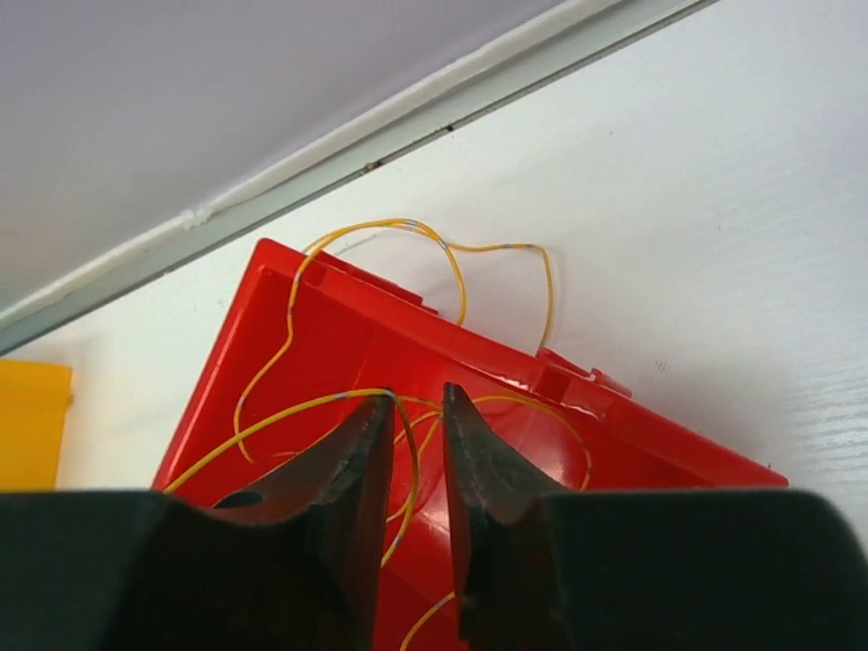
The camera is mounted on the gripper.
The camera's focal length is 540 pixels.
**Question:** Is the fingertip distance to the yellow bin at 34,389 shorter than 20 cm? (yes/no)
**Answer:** No.

